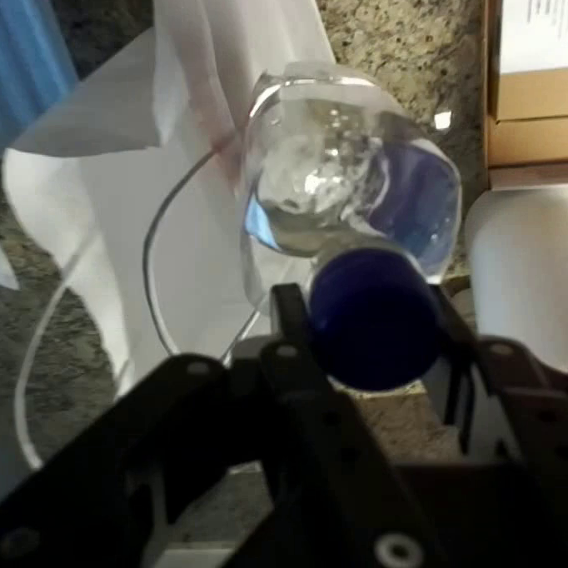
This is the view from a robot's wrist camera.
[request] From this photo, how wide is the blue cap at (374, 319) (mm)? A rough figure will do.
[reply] 29 millimetres.
